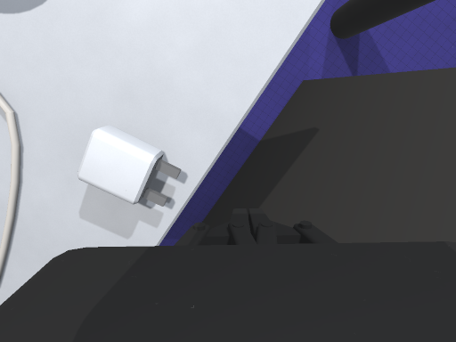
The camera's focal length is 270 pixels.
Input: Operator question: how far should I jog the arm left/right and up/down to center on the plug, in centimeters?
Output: 7.1 cm to the left, 2.3 cm up
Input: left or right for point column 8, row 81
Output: left
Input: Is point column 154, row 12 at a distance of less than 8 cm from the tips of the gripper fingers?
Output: no
